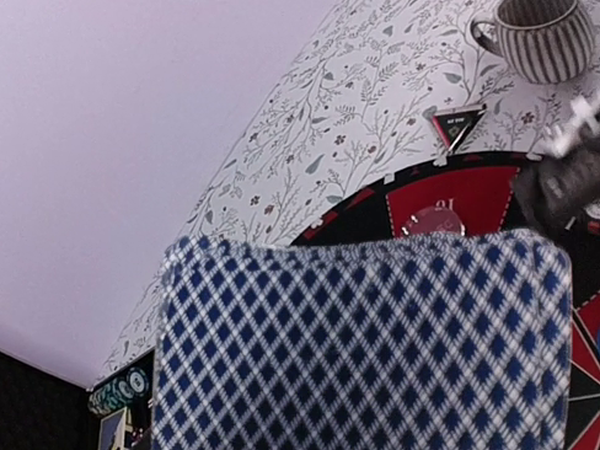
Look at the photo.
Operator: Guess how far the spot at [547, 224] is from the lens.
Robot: ~14 cm.
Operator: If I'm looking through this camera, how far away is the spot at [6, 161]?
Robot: ~47 cm.
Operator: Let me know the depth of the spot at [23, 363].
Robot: ~45 cm.
